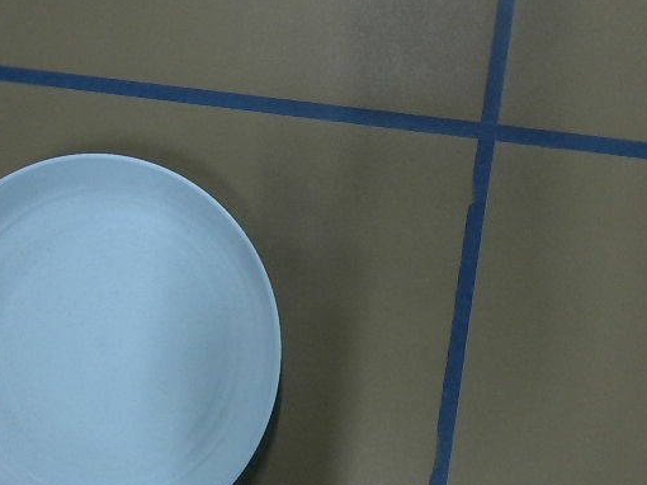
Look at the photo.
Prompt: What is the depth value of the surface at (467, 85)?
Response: It's 0.359 meters away.

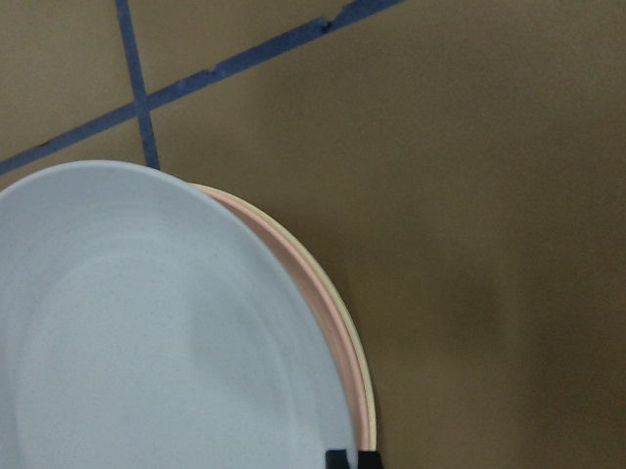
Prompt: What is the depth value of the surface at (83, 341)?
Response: It's 0.231 meters away.

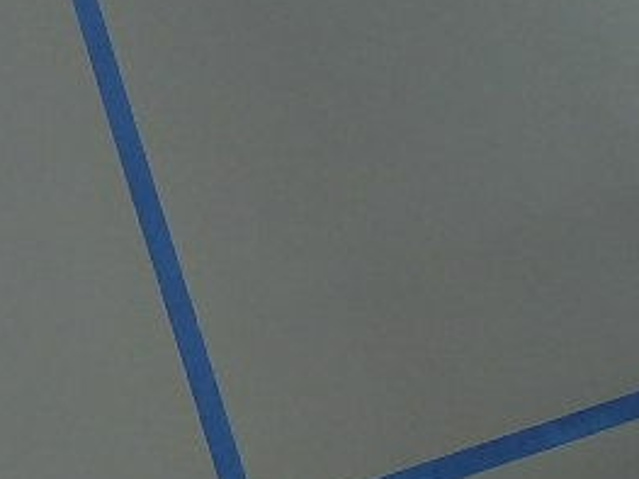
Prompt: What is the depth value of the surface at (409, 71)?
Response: It's 0.468 meters away.

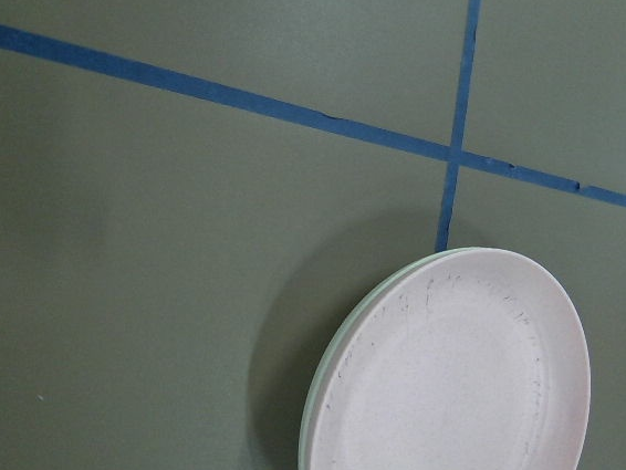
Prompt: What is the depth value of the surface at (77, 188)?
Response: It's 0.241 meters away.

